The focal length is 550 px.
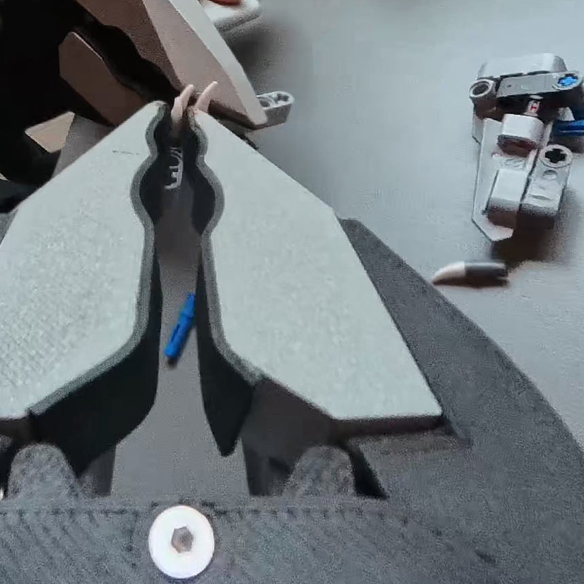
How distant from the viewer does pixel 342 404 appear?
0.073 meters

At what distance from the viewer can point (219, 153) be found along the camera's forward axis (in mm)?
110

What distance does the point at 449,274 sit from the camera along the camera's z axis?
175 millimetres

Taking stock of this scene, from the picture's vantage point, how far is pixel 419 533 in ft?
0.198

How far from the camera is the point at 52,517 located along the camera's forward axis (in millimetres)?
54

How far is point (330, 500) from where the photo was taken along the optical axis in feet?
0.200

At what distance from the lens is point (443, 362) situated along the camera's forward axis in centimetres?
8.1

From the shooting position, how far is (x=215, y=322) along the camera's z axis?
78 mm
